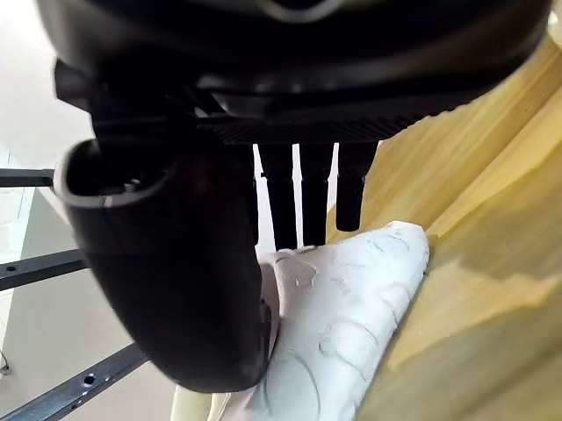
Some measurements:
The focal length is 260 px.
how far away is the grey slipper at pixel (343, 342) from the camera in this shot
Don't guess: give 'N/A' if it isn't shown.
I'd say 4.0in.

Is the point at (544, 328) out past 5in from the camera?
No

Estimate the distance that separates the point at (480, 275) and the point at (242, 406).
4.2in

